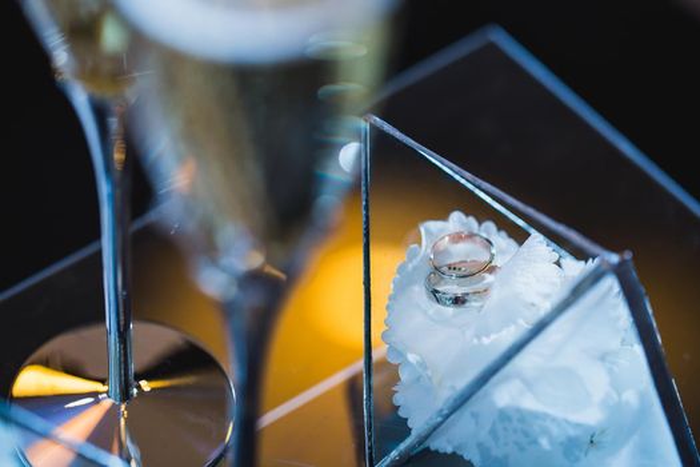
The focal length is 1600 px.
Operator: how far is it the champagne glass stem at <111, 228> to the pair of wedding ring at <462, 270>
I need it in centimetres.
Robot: 10.7 centimetres
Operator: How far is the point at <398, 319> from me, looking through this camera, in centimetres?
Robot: 47.8 centimetres
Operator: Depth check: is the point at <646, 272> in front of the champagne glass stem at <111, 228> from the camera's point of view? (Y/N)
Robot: N
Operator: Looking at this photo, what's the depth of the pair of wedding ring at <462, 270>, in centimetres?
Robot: 47.6 centimetres
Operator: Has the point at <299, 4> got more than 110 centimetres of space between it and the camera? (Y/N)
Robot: N
